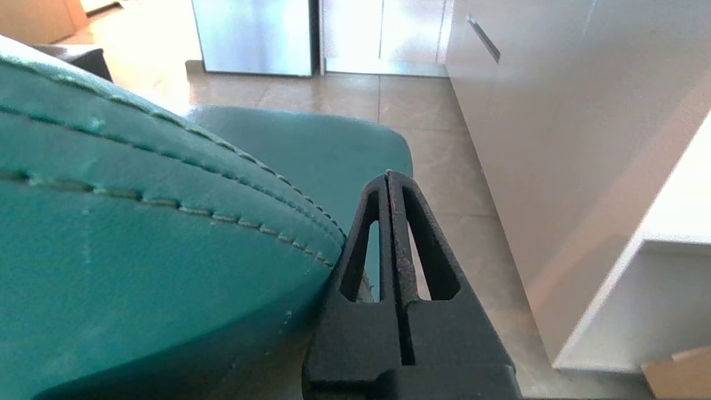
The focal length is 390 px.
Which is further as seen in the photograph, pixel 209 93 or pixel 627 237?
pixel 209 93

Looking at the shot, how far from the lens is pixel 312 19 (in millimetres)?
2067

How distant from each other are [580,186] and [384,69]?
174.5 centimetres

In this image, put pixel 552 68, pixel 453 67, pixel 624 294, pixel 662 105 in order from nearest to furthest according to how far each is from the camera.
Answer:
1. pixel 662 105
2. pixel 624 294
3. pixel 552 68
4. pixel 453 67

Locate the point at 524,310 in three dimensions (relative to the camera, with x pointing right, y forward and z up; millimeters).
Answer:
(452, 1042, -295)

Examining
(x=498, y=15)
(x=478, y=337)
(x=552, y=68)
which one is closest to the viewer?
(x=478, y=337)

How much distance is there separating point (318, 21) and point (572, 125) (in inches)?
66.56

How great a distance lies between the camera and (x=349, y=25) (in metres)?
2.148

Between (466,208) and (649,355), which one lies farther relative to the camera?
(466,208)

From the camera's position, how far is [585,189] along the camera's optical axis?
2.396 ft

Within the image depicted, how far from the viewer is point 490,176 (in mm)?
1325

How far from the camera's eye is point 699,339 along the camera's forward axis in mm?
747

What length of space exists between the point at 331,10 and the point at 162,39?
52.49 inches

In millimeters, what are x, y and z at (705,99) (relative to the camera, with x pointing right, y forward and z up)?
(428, 474, 123)

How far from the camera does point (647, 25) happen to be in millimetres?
582

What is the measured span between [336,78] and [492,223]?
53.04 inches

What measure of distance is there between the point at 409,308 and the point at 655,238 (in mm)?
663

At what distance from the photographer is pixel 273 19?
2.054m

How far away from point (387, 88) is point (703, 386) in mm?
1823

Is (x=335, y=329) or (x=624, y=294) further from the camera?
(x=624, y=294)

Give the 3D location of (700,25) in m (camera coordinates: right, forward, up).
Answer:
(0.434, 0.487, 0.219)

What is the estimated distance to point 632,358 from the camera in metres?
0.781

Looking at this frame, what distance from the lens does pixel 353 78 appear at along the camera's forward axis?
2272 mm
